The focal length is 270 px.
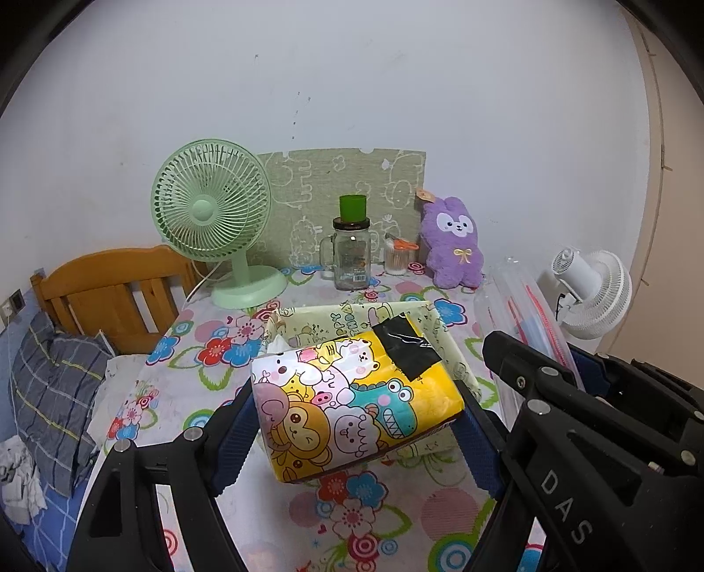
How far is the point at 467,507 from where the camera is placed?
19.1cm

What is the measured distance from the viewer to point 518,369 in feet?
0.285

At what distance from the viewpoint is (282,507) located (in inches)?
7.84

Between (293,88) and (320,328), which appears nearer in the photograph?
(320,328)

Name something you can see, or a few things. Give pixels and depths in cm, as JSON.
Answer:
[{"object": "fabric bin", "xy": [458, 364], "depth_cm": 23.9}, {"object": "yellow cartoon-animal tissue pack", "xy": [352, 400], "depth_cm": 9.3}]

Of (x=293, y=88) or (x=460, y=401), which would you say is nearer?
(x=460, y=401)

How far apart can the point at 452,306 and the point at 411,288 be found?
100 millimetres

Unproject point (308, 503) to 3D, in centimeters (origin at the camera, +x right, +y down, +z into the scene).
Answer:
(-4.4, 18.6, 20.5)

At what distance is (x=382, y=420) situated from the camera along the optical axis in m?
0.088

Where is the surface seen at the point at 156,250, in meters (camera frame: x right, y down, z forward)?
(-0.509, -0.146, 0.549)

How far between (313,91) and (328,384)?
2.009 ft

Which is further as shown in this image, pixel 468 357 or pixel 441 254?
pixel 441 254

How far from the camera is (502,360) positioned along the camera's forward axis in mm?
106

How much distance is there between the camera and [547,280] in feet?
2.479

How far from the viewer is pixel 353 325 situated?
32.3 centimetres

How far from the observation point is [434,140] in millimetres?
525

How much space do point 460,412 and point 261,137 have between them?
2.054ft

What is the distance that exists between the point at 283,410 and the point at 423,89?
0.672 meters
